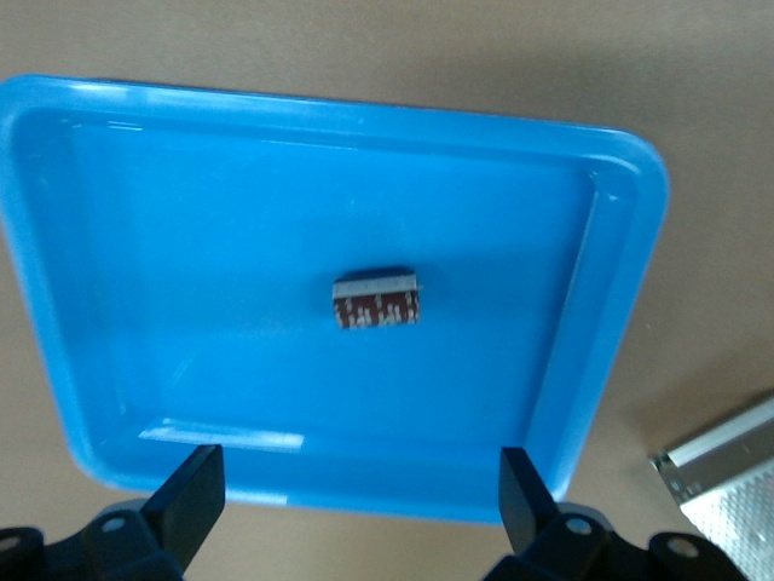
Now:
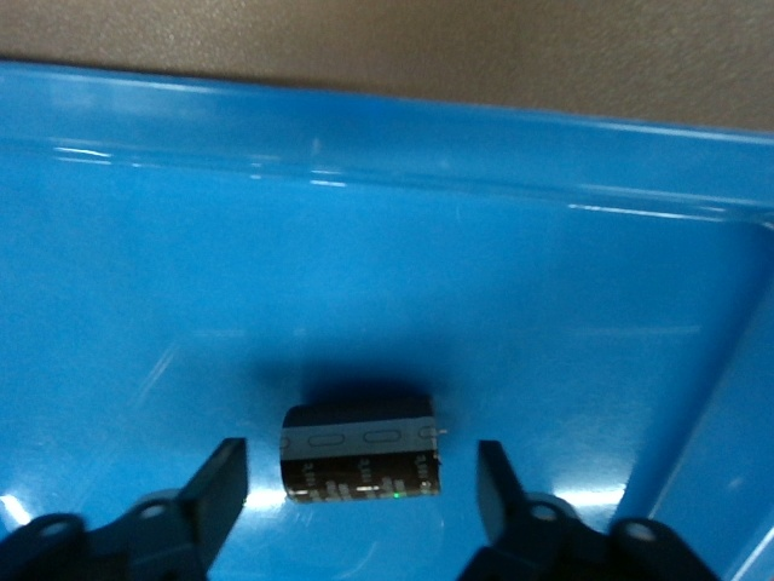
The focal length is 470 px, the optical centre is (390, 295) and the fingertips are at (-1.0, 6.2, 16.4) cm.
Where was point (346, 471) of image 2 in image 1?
[368, 302]
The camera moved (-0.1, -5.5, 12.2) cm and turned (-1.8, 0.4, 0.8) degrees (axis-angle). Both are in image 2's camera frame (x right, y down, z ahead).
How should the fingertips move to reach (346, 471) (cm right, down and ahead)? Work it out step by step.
Same point in image 1: (368, 302)
Lens distortion: small
Without the rotation = (368, 302) rotated by (1.8, -0.4, -0.8) degrees = (365, 288)
Disparity in y = 288 − 471 = -183 px
Pixels from centre = 288 − 295 = -7 px
Depth = (focal length × move down − pixels from centre × move ahead) / disparity = (470 × (-5.5) − (-7) × 12.2) / (-183) = (-2585 − (-85.4)) / (-183) = -2499.6 / (-183) = 13.7 cm
Right of the camera = (x − centre x) × depth / focal length = (346 − 390) × 13.7 / 470 = -1.3 cm
Down from the camera = (y − centre y) × depth / focal length = (471 − 295) × 13.7 / 470 = 5.1 cm
From the fingertips = (right, down, depth) − fingertips = (-1.3, 5.1, 13.7) − (-1.0, 6.2, 16.4) = (-0.3, -1.1, -2.7) cm
If I closed now, would that point be between the fingertips? maybe
